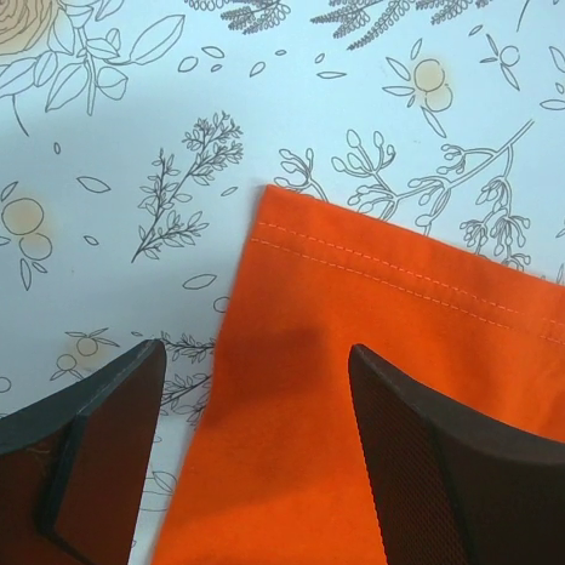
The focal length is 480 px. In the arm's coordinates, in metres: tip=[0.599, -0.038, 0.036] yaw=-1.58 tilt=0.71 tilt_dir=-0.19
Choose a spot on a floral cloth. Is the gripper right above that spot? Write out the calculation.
Floral cloth: at (79, 150)
Spot straight below the gripper: (245, 337)
Offset right in the picture ~ -0.052 m
Offset up in the picture ~ 0.062 m
Picture right, in the arm's axes = (cos(yaw), sin(yaw)) = (cos(-1.58), sin(-1.58)) = (-0.009, -1.000)
Picture up, in the arm's axes = (-sin(yaw), cos(yaw)) = (1.000, -0.009)
Move = offset right * picture right + offset up * picture up = -0.052 * (-0.009, -1.000) + 0.062 * (1.000, -0.009) = (0.062, 0.051) m
New position = tip + move = (0.599, -0.038) + (0.062, 0.051) = (0.661, 0.013) m
Distance to move = sqrt(0.062**2 + 0.051**2) = 0.080 m
Lined up (within 0.02 m)? 0.080 >= 0.02, so no
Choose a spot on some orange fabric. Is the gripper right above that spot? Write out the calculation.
Orange fabric: at (273, 503)
Spot straight below the gripper: (245, 337)
Offset right in the picture ~ 0.012 m
Offset up in the picture ~ -0.067 m
Picture right, in the arm's axes = (cos(yaw), sin(yaw)) = (cos(-1.58), sin(-1.58)) = (-0.009, -1.000)
Picture up, in the arm's axes = (-sin(yaw), cos(yaw)) = (1.000, -0.009)
Move = offset right * picture right + offset up * picture up = 0.012 * (-0.009, -1.000) + (-0.067) * (1.000, -0.009) = (-0.067, -0.011) m
New position = tip + move = (0.599, -0.038) + (-0.067, -0.011) = (0.532, -0.049) m
Distance to move = sqrt((-0.067)**2 + (-0.011)**2) = 0.068 m
Lined up (within 0.02 m)? 0.068 >= 0.02, so no
